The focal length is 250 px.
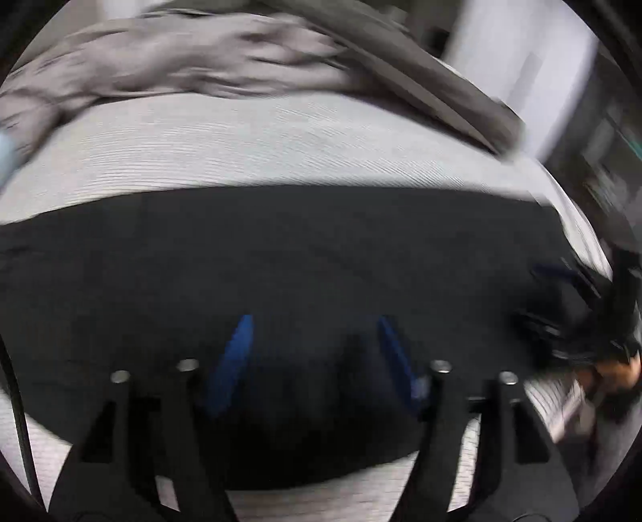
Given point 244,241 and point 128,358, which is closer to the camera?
point 128,358

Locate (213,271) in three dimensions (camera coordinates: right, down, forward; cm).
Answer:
(-7.6, 1.2, 17.5)

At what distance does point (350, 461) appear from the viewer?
111 mm

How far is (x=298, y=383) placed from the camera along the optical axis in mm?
140

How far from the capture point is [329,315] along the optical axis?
0.17 meters

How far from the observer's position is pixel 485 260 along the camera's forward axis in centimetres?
24.7

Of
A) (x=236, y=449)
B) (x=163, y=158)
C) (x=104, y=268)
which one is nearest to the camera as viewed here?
(x=236, y=449)

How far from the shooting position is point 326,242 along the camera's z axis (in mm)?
215

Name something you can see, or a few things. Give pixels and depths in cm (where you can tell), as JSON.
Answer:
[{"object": "rumpled grey blanket", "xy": [181, 60]}, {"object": "white mattress", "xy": [241, 149], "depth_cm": 29.3}, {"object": "black pants", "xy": [281, 261], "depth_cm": 19.3}]

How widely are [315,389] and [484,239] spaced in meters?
0.28

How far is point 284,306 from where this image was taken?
170mm

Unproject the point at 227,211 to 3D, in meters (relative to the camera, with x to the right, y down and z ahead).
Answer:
(-0.079, -0.042, 0.214)

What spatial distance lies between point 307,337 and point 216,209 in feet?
0.46

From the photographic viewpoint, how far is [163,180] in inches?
9.06

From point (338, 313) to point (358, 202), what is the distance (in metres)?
0.13

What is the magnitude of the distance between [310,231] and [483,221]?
26.8 centimetres

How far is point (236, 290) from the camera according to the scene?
17.0cm
